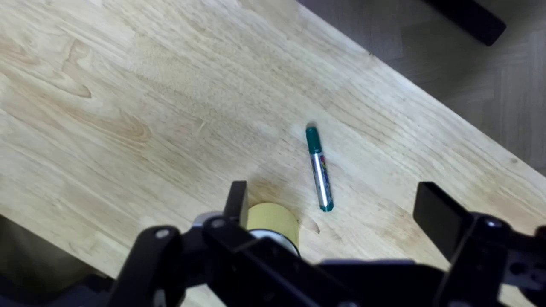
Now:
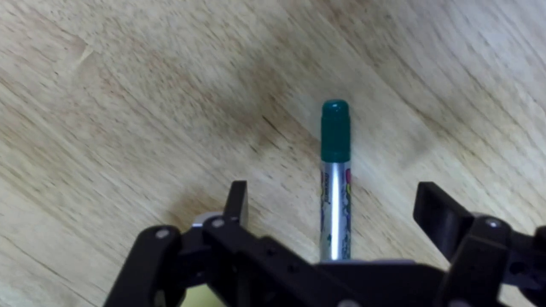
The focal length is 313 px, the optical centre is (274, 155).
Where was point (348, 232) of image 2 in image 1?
[328, 183]
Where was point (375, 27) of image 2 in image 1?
[322, 94]
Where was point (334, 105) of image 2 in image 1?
[310, 129]
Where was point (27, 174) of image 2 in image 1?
[181, 179]
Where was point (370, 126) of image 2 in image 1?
[329, 135]
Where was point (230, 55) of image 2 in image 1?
[263, 115]
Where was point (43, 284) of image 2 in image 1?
hidden
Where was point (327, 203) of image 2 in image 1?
[316, 173]
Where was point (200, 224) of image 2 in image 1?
on the gripper
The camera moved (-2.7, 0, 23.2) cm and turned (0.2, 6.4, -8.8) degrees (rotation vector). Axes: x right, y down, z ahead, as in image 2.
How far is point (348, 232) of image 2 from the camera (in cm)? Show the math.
Match in image 1: (328, 183)
Lens distortion: small
Without the rotation = (328, 183) rotated by (-0.2, -6.4, 8.8) degrees = (288, 189)
Disparity in x = 288 - 348 = -60 px
Pixels from centre = 288 - 274 = 14 px
Depth = (focal length * move right - pixels from centre * move ahead) / disparity = (313 * (-2.7) - 14 * 23.2) / (-60) = (-845.1 - 324.8) / (-60) = -1169.9 / (-60) = 19.5 cm
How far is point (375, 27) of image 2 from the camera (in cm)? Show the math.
Match in image 1: (322, 94)
Lens distortion: small
Without the rotation = (322, 94) rotated by (-0.2, -6.4, 8.8) degrees = (295, 101)
Disparity in x = 295 - 375 = -80 px
Pixels from centre = 295 - 274 = 21 px
Depth = (focal length * move right - pixels from centre * move ahead) / disparity = (313 * (-2.7) - 21 * 23.2) / (-80) = (-845.1 - 487.2) / (-80) = -1332.3 / (-80) = 16.7 cm
